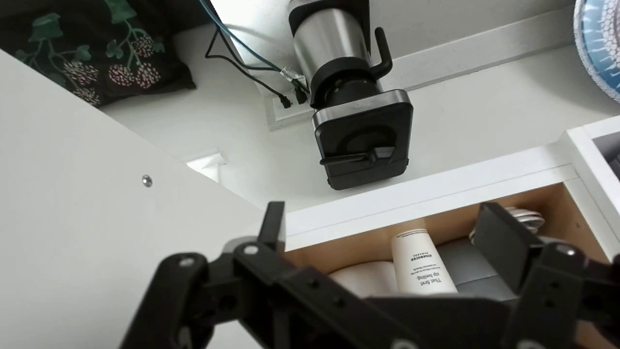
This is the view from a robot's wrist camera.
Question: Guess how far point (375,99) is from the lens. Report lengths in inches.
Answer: From the viewpoint of this photo, point (375,99) is 23.9 inches away.

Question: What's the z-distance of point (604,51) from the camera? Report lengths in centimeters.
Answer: Point (604,51) appears at a camera distance of 78.2 centimeters.

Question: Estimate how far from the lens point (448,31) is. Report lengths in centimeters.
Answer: In camera coordinates, point (448,31) has a depth of 91.0 centimeters.

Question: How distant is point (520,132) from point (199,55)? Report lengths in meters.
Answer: The segment joining point (199,55) and point (520,132) has a length of 0.964 meters.

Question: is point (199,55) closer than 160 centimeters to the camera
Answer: Yes

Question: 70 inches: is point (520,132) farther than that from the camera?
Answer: No

